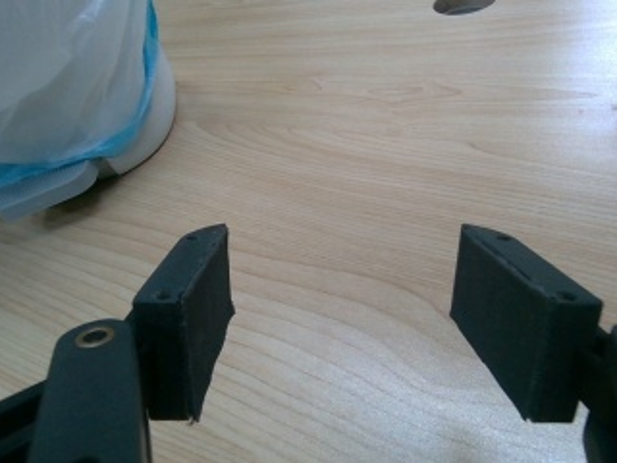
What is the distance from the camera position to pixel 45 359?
0.675ft

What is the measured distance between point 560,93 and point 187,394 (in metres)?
0.257

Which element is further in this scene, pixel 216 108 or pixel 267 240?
pixel 216 108

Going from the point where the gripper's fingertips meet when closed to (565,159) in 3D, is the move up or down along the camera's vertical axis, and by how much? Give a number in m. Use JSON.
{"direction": "up", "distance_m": 0.042}

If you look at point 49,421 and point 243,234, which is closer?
point 49,421

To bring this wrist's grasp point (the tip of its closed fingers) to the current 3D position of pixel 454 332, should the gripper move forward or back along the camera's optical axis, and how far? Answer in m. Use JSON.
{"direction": "forward", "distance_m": 0.051}

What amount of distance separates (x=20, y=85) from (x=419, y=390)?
0.250 meters

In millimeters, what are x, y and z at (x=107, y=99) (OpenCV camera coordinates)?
(-126, -83, 260)

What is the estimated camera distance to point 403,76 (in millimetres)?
292

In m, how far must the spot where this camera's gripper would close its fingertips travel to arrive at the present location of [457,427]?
0.079

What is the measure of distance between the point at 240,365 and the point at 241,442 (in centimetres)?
3.1

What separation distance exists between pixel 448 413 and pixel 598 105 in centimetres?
18.7

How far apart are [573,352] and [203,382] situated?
68mm

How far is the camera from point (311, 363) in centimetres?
17.0

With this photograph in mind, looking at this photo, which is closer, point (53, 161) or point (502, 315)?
point (502, 315)

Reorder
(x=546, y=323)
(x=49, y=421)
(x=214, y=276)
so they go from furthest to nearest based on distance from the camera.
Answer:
(x=214, y=276) > (x=546, y=323) > (x=49, y=421)

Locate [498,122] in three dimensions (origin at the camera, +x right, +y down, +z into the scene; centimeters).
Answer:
(10.7, -6.1, 23.6)

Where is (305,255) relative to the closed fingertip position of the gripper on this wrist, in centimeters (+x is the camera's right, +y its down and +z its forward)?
(-1.0, 0.6, 9.6)

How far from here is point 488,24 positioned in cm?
30.9

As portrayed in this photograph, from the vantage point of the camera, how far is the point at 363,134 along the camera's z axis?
26.1 centimetres

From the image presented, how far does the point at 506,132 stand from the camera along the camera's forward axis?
22.9cm

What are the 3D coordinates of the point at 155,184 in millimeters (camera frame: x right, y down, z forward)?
(-104, -32, 283)

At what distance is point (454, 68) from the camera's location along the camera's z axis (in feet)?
0.929

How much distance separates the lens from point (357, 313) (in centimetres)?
18.0

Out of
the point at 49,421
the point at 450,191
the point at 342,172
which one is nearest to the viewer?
the point at 49,421

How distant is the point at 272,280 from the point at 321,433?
0.245 feet

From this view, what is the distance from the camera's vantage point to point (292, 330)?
0.599 feet
